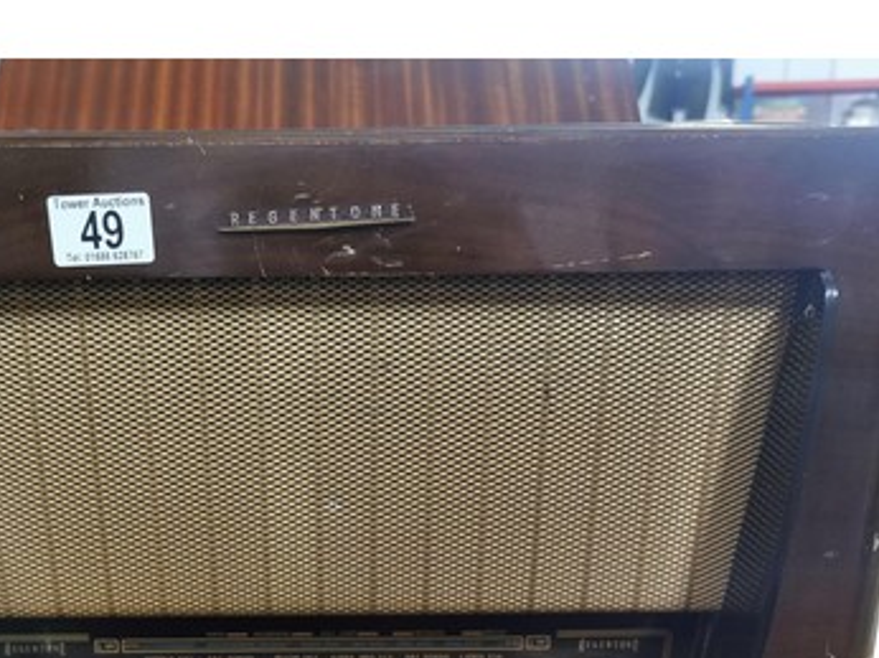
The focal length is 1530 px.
### From the camera, how far is the beige grille cloth?
About 62.3 centimeters.

### Need depth of the radio brand badge from the camera.
About 59.1 centimeters.

### distance from camera to the spot at pixel (334,379)?
About 61.4 centimeters.

### Tell me if the spot at pixel (54,621) is beyond 87 centimeters from the camera. Answer yes or no.
No.

### Range to the spot at pixel (130,250)?
About 59.4 centimeters.

### The spot at pixel (844,433) closer than 30 centimeters to the lens? Answer yes or no.
No.

